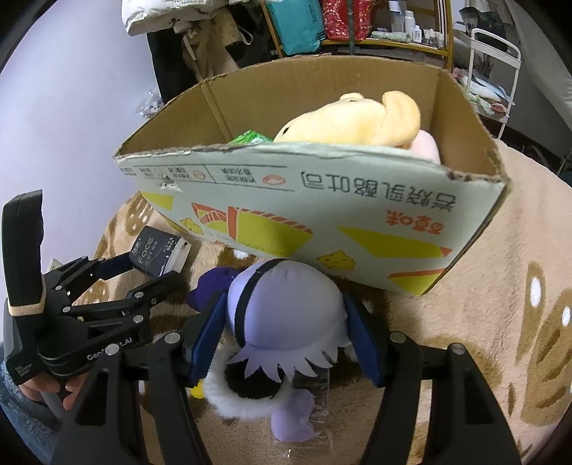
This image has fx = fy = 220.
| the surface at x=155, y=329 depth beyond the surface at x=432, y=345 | 0.06 meters |
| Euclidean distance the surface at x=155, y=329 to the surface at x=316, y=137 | 0.21 meters |
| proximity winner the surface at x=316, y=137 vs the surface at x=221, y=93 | The surface at x=316, y=137 |
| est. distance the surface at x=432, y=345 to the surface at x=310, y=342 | 0.10 meters |
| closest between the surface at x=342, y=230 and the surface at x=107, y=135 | The surface at x=342, y=230 |
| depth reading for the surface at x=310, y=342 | 0.09 meters |
